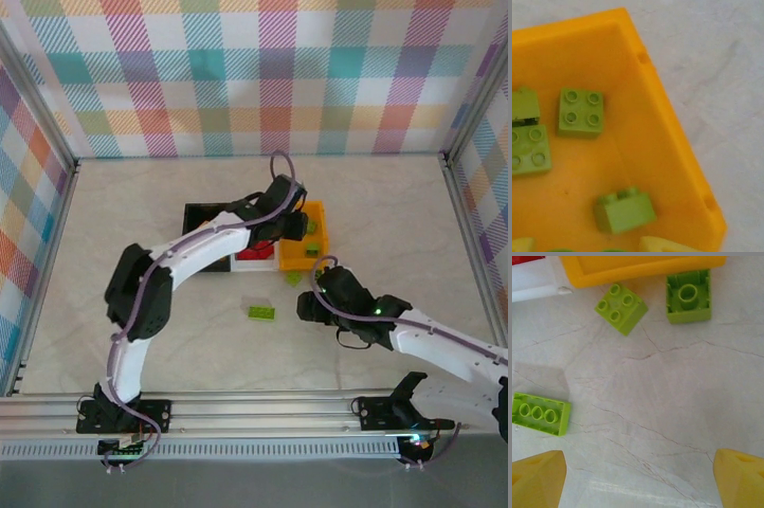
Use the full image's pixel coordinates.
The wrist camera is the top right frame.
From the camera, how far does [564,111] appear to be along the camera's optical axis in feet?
0.695

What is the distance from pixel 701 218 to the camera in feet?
0.565

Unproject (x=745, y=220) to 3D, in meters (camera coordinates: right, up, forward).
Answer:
(0.088, -0.078, 0.269)

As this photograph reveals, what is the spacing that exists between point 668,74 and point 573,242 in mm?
163

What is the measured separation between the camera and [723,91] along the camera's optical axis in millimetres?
299

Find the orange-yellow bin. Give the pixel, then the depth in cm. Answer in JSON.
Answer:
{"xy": [527, 30], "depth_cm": 15.9}

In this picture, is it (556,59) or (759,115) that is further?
(759,115)

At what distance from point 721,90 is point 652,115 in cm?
13.7

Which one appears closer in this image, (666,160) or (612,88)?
(666,160)

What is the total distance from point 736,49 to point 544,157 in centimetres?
21.8

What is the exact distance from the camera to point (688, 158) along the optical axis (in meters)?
0.173

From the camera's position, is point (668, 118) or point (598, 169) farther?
point (598, 169)

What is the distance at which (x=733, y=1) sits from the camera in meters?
0.337

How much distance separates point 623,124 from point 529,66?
0.248 ft

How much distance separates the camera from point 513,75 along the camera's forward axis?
0.581 feet

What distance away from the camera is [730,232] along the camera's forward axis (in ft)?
0.854

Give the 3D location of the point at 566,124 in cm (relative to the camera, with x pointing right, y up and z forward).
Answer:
(-5.0, 0.1, 21.0)

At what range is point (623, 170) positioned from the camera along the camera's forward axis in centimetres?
23.6
